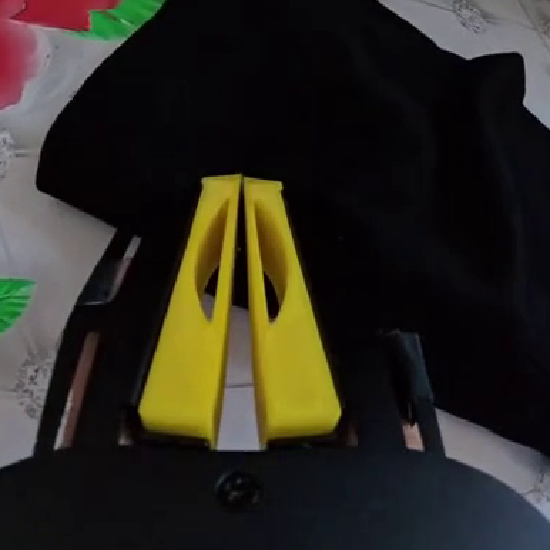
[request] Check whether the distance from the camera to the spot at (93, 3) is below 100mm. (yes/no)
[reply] No.
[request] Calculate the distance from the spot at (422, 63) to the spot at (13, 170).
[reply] ~277mm.
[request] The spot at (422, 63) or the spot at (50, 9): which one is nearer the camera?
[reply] The spot at (50, 9).
